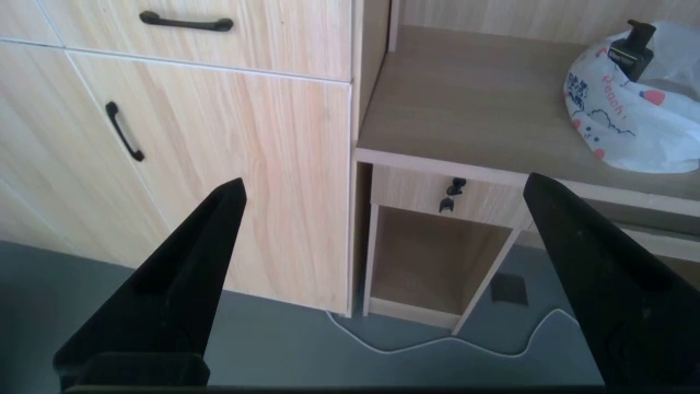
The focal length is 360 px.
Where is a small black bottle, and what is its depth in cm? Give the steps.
Pixel: (630, 54)
Opposite edges: (622, 38), (651, 59)
Apparent size = √((651 − 622)² + (59 − 38)²) = 36 px
Real size ≈ 5.5 cm
Depth = focal length × real size ÷ apparent size = 360 × 5.5 ÷ 36 = 55.0 cm
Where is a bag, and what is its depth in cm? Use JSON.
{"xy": [636, 119], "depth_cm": 49.7}
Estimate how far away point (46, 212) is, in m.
0.897
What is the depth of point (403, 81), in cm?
66.0
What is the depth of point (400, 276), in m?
1.012
